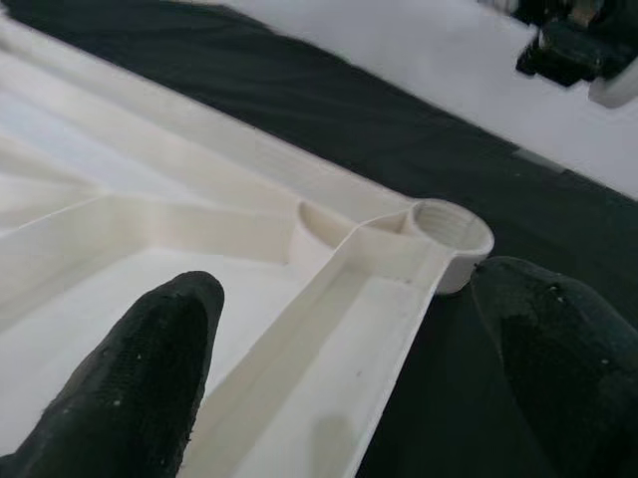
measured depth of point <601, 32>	16.3 centimetres
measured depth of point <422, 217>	24.6 centimetres
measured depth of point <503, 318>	8.6 centimetres
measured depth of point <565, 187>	43.0 centimetres
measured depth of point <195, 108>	27.9 centimetres
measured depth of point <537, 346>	7.5 centimetres
